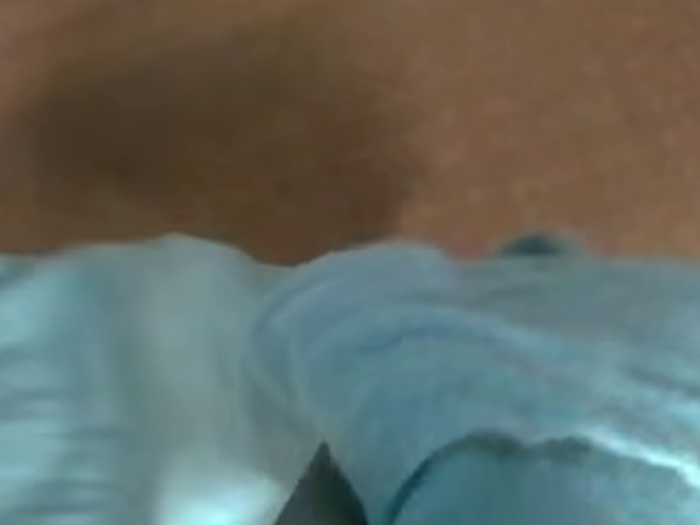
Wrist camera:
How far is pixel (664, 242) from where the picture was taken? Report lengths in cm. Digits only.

45.8

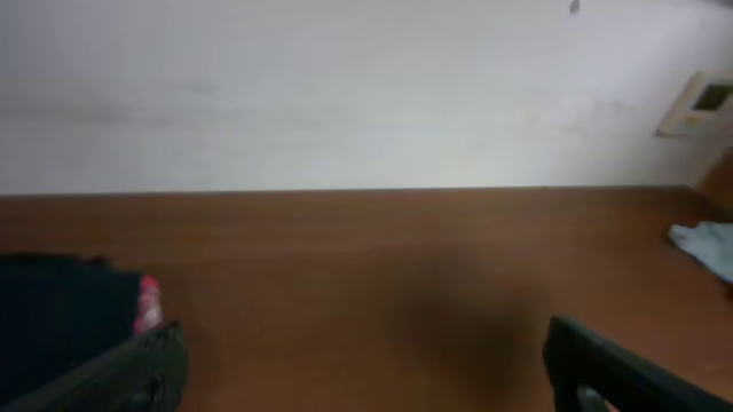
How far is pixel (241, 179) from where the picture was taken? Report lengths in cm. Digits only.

58.3

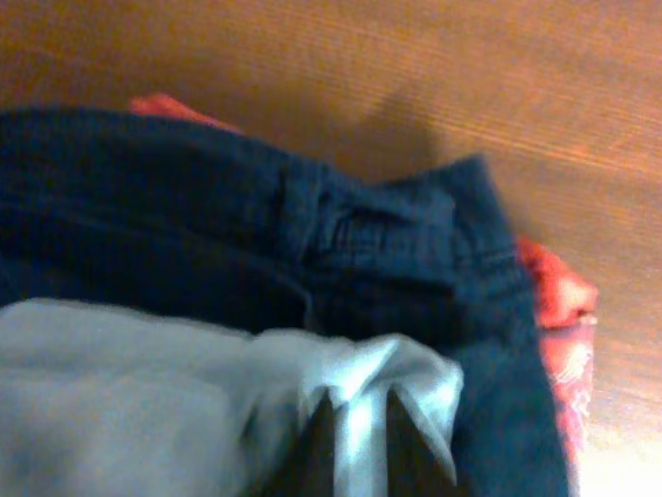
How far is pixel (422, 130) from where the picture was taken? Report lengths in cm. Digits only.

20.1

